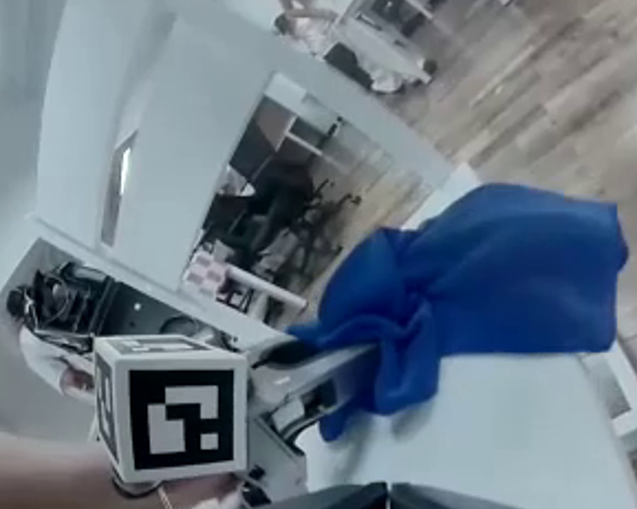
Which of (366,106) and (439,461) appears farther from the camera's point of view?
(366,106)

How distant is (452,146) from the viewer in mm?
1401

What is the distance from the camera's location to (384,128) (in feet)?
0.984

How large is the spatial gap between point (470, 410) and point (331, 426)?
0.138 m

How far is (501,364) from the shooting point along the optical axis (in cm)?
16.2

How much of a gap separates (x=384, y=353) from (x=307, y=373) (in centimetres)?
5.8

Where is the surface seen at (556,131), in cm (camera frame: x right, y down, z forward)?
(68.0, -40.2, 82.4)

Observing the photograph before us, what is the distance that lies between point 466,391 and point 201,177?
32.7cm

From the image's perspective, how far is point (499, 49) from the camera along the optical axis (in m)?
1.498

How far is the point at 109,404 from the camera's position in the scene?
153 mm

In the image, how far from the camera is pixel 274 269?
314.4 centimetres

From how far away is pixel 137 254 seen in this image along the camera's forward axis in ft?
1.431

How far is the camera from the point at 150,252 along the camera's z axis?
0.430 m

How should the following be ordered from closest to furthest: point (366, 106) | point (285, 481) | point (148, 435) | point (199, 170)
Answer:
1. point (148, 435)
2. point (285, 481)
3. point (366, 106)
4. point (199, 170)

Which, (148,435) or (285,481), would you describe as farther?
(285,481)

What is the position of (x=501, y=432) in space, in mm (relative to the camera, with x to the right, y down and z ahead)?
(92, 91, 137)

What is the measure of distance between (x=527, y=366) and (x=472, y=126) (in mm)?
1443

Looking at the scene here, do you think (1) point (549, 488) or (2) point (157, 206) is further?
(2) point (157, 206)

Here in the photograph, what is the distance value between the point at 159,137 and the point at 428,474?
38.6cm

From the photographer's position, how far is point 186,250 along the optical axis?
1.369ft

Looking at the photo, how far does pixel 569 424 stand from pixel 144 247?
0.473 metres

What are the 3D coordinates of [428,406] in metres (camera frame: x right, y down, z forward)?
(0.072, 0.101, 0.197)

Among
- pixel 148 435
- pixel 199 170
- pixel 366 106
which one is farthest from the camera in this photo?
pixel 199 170
